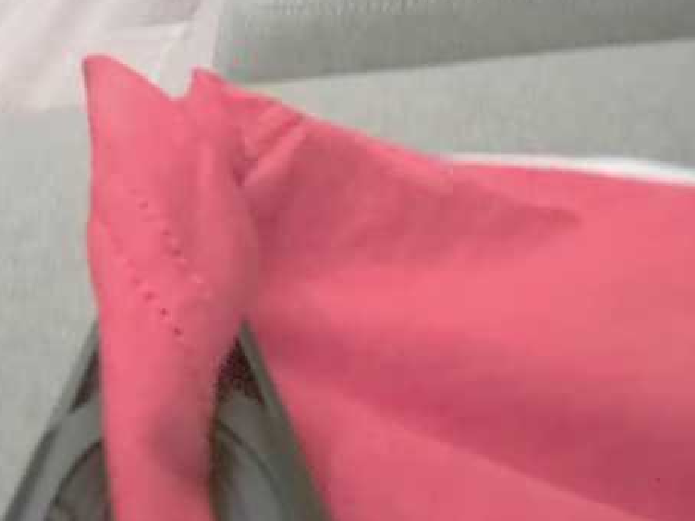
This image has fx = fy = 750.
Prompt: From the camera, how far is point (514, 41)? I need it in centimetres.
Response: ~44.0 cm

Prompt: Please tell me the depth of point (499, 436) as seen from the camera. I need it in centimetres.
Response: ~13.7 cm

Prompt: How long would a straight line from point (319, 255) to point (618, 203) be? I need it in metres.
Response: ~0.068 m

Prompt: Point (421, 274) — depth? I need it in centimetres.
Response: ~16.3 cm

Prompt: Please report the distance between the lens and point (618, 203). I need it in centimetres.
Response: ~18.3 cm

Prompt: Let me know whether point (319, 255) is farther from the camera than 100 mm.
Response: yep

